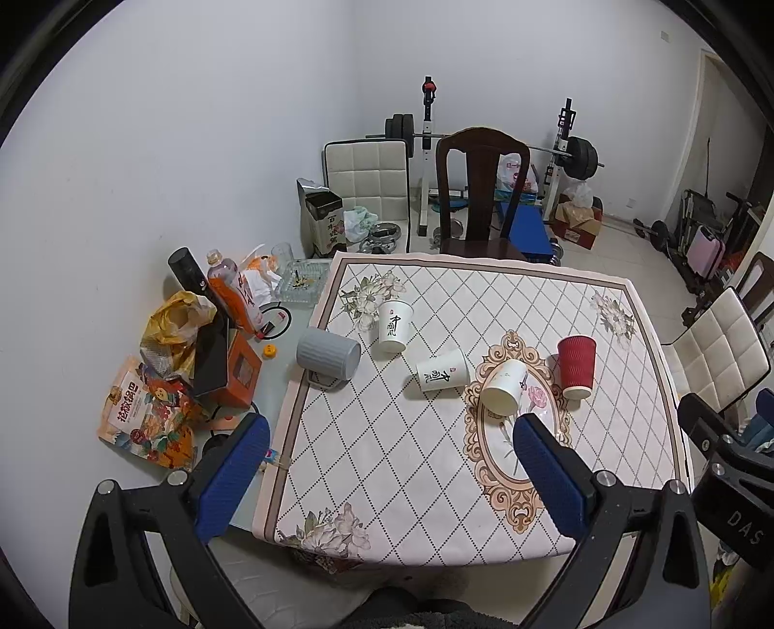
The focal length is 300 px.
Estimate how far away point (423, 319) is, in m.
0.642
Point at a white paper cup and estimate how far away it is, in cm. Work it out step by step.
Position in the image: (396, 313)
Endpoints: (395, 300), (395, 352)
Size in pixels = 352 − 300 = 52 px
Physical size ≈ 10.2 cm
Distance = focal length × physical size ÷ size in pixels = 300 × 10.2 ÷ 52 = 58.8 cm
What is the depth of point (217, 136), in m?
0.539
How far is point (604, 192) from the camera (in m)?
1.961
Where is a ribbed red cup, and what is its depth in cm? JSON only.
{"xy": [576, 350], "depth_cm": 48.8}
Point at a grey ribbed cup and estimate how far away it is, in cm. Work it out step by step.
Position in the image: (323, 352)
Endpoints: (322, 373), (334, 334)
Size in pixels = √((334 − 322)² + (373 − 334)²) = 41 px
Physical size ≈ 7.6 cm
Distance = focal length × physical size ÷ size in pixels = 300 × 7.6 ÷ 41 = 55.6 cm
